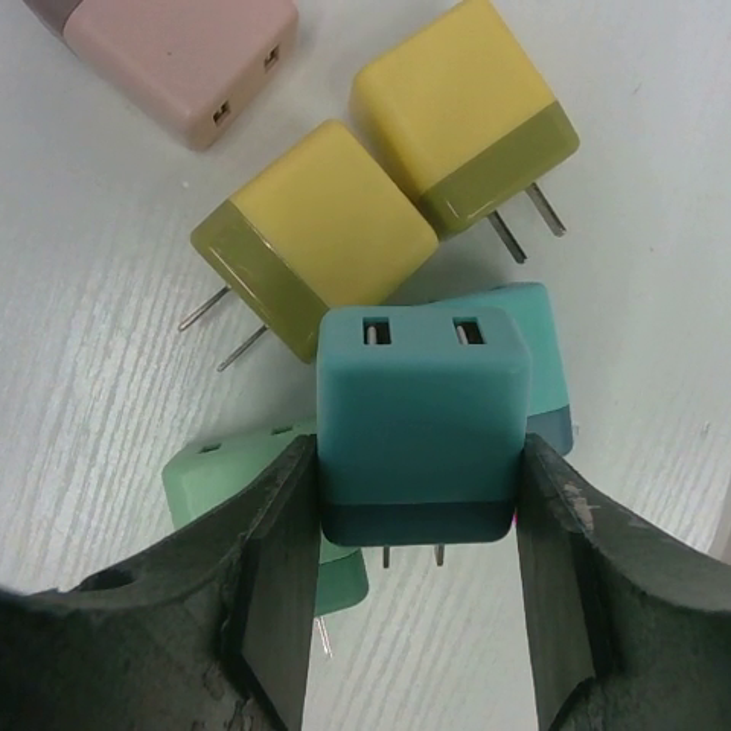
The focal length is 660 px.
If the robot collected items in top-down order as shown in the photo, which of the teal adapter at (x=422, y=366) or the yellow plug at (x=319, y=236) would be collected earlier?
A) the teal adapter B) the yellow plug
B)

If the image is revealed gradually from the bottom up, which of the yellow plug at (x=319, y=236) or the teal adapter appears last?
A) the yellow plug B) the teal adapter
A)

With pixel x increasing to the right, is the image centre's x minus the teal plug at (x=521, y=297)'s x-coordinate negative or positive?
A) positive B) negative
B)

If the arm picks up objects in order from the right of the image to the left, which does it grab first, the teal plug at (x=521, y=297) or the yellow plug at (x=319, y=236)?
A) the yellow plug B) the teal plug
B)

